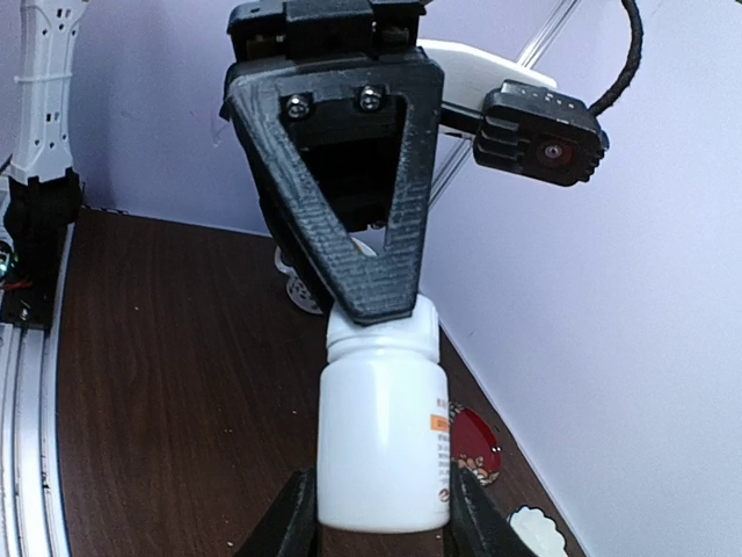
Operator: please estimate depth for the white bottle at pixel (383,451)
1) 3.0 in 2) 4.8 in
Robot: 1)
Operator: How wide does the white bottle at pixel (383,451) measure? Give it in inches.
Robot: 1.2 in
